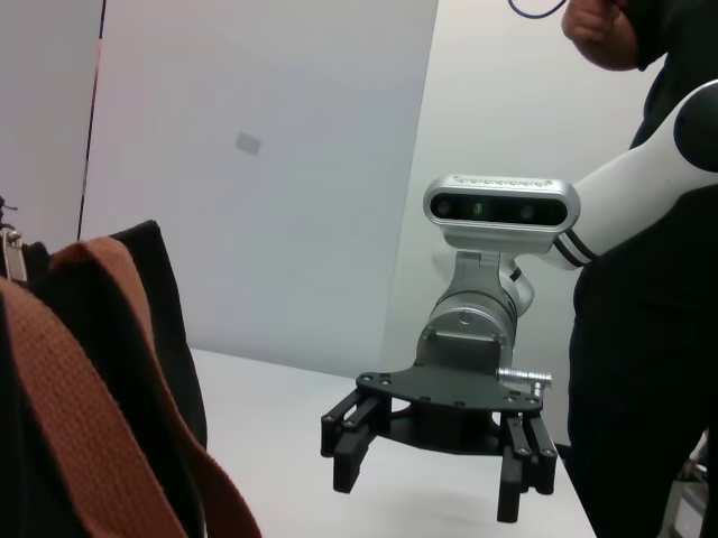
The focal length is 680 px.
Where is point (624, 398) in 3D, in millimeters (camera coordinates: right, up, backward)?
(354, -164, -894)

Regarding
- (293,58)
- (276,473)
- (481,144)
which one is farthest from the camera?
(481,144)

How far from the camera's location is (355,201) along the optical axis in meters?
0.892

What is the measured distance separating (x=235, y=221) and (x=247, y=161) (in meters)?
0.079

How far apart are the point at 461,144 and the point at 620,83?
43.0 cm

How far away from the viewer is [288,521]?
497 millimetres

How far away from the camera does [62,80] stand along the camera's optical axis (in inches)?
31.55

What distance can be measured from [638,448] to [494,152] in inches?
40.72

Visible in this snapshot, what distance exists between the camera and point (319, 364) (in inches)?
36.39

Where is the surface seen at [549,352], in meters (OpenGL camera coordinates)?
(0.579, -0.236, -2.010)

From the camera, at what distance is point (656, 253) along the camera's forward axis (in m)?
0.840

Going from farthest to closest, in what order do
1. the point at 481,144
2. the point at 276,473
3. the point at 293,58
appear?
the point at 481,144, the point at 293,58, the point at 276,473

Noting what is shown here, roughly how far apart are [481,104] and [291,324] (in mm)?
1068

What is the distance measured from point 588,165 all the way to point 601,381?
102.1 cm

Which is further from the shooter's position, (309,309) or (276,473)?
(309,309)

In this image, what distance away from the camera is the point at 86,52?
0.840 m

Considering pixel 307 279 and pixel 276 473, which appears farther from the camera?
pixel 307 279

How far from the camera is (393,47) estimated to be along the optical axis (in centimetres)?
85.9

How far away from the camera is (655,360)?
33.96 inches

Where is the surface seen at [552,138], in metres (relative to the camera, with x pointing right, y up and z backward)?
(0.521, 0.347, -1.781)

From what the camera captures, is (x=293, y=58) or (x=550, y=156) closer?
(x=293, y=58)

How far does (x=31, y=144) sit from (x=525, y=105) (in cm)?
130.9

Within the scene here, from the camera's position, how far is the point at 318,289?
0.910 m
